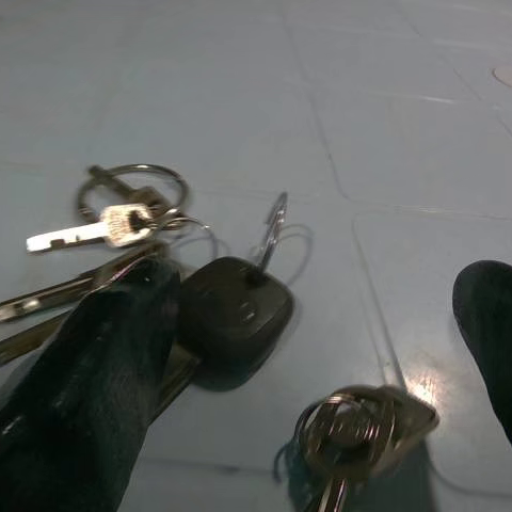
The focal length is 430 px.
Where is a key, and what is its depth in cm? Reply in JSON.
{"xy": [357, 432], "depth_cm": 10.1}
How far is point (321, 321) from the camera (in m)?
0.126
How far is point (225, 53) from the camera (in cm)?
25.5
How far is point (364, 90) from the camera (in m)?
0.243
